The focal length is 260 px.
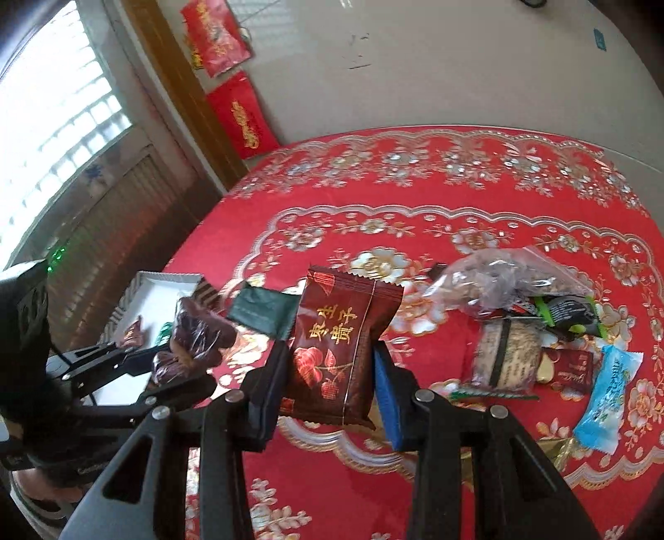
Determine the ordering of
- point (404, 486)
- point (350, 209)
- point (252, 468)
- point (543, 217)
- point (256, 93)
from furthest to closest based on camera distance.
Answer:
point (256, 93) > point (350, 209) > point (543, 217) > point (252, 468) > point (404, 486)

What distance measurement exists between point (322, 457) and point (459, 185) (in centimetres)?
33.9

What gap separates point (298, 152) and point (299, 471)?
0.591 metres

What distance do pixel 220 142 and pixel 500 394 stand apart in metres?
0.838

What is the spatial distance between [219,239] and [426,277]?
1.091ft

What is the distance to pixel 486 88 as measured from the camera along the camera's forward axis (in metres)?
0.322

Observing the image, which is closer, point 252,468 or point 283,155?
point 252,468

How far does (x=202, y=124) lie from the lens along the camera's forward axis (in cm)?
57.8

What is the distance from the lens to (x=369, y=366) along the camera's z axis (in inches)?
4.17

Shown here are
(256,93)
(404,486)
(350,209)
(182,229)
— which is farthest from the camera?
(182,229)

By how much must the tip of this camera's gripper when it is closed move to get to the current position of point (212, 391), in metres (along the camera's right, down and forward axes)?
(-0.078, 0.037, 0.016)

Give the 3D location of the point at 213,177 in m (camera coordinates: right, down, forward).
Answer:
(-0.360, -0.319, 0.688)

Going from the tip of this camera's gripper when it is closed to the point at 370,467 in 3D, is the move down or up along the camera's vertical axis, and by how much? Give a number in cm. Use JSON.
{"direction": "down", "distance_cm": 9.3}

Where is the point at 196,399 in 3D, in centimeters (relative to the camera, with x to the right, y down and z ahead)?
(-8.3, 7.5, 13.3)

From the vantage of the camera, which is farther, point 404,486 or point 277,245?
point 277,245

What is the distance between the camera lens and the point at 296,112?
534 mm

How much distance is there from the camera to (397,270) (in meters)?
0.241

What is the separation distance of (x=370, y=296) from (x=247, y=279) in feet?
0.735

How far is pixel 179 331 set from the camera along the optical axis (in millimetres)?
154

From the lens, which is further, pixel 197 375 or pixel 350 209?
pixel 350 209

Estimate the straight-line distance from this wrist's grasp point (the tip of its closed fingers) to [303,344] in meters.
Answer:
0.022

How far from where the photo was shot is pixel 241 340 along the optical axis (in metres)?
0.249

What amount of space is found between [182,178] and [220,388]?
645mm

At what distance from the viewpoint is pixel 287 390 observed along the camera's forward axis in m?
0.103

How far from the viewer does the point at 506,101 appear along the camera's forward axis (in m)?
0.319

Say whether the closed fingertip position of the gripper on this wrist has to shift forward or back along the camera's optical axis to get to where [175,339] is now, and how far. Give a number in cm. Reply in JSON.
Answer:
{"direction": "forward", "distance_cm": 2.4}

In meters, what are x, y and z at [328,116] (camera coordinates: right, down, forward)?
(-0.002, -0.391, 0.518)
